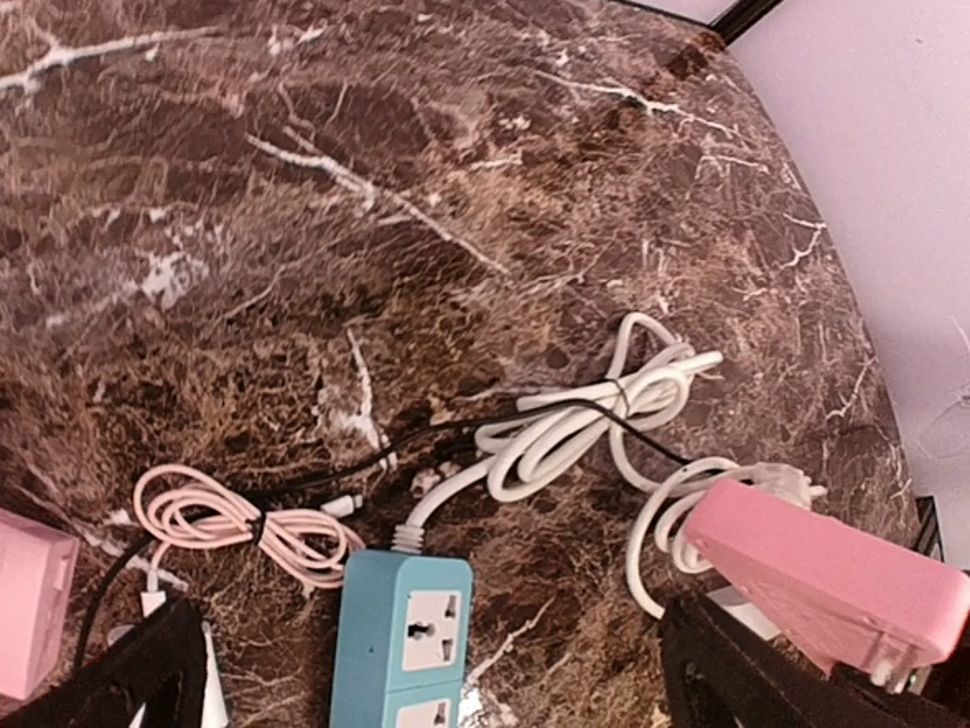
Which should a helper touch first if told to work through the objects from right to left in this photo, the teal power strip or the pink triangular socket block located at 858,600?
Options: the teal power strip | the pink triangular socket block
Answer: the pink triangular socket block
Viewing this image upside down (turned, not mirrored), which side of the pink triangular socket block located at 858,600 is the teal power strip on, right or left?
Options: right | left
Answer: right
